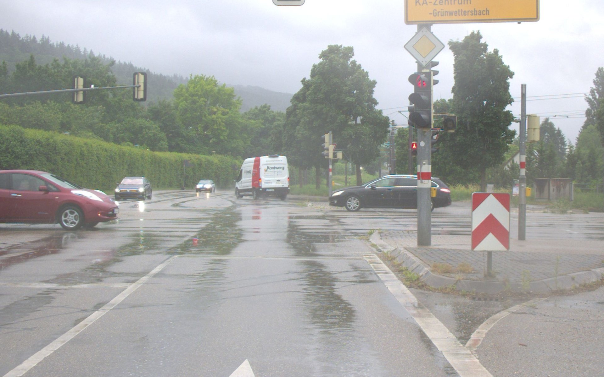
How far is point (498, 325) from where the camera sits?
1072 centimetres

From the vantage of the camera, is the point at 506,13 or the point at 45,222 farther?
the point at 45,222

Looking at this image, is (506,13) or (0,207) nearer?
(506,13)

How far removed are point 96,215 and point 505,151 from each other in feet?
119

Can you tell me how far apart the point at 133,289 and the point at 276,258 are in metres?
4.95

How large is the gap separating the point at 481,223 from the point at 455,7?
8.06 metres

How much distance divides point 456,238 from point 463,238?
96 mm

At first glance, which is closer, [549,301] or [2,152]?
[549,301]

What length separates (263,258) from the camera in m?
18.1

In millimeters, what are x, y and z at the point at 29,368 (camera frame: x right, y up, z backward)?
(-2040, -1374, -8114)

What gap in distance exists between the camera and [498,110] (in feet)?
192

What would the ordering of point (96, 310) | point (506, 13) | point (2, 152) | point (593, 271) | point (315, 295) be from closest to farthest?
point (96, 310) → point (315, 295) → point (593, 271) → point (506, 13) → point (2, 152)

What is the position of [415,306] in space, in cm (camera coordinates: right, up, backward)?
(150, -156, -1394)

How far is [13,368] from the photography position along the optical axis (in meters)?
8.13

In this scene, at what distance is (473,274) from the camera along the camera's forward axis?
1411 cm

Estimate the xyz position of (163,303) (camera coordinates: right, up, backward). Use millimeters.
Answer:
(-1559, -1352, -12313)

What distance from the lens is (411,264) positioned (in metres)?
16.6

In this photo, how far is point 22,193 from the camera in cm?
2720

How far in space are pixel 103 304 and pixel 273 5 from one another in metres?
10.5

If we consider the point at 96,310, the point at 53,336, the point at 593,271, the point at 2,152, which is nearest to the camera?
the point at 53,336

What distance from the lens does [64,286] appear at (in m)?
13.9

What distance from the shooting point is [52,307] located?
38.5ft

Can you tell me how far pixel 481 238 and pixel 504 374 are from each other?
596 centimetres
